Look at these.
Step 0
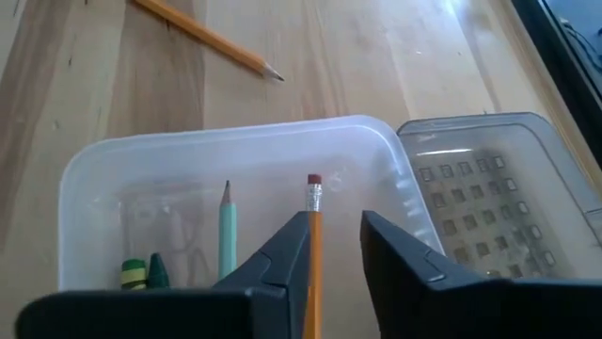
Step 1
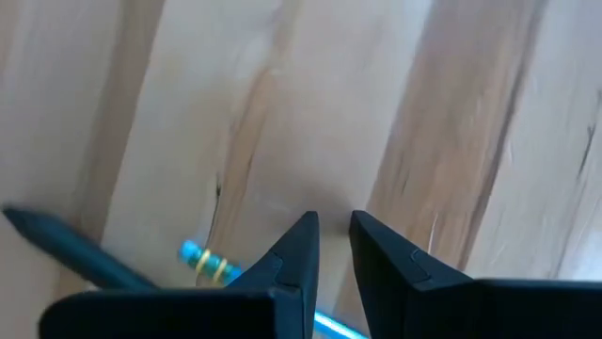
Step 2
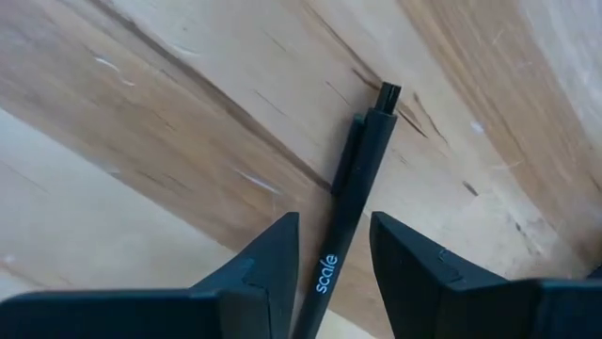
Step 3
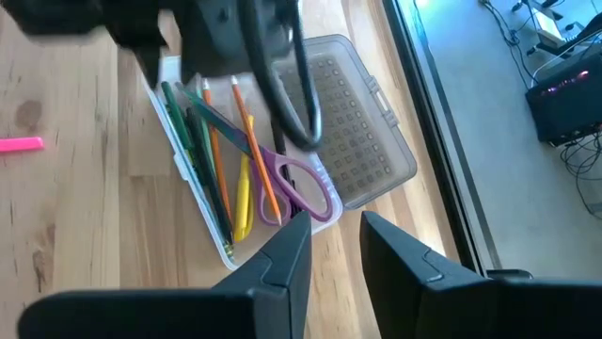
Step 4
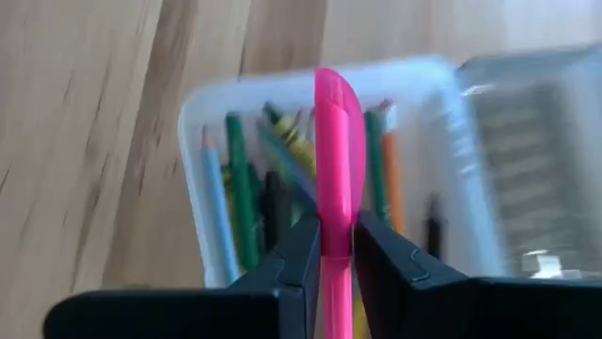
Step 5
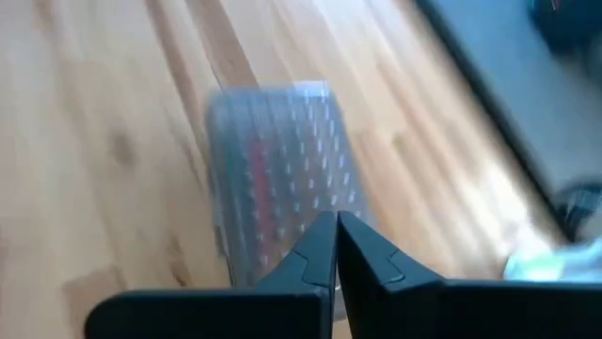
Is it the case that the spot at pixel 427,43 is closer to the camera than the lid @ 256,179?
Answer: nope
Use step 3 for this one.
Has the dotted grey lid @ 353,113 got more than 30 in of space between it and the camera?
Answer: nope
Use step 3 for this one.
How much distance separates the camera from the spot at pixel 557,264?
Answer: 77.0 in
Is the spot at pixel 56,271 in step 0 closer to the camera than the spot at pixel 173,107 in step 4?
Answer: yep
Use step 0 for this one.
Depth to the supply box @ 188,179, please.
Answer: 5.5 in
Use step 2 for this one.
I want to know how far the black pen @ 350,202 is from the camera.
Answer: 4.3 in
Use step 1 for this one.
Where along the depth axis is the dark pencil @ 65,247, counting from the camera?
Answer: 4.1 in
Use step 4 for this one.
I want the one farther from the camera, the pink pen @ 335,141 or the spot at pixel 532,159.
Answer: the spot at pixel 532,159
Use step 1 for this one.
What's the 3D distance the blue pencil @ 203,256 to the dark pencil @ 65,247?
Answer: 1.8 in
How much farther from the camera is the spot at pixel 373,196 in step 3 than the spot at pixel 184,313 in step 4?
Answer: 13.7 in
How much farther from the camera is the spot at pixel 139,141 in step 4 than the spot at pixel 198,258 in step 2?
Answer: 1.2 in
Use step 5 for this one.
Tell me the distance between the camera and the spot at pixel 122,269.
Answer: 9.3 in
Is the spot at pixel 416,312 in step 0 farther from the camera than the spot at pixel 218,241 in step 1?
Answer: nope
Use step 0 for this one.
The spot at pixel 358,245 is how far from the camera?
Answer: 6.1 in
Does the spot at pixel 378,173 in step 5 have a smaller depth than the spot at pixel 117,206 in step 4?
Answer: nope
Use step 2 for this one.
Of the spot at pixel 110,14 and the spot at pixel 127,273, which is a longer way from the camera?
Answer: the spot at pixel 127,273
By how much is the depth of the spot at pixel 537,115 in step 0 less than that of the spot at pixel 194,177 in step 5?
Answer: 3.0 in
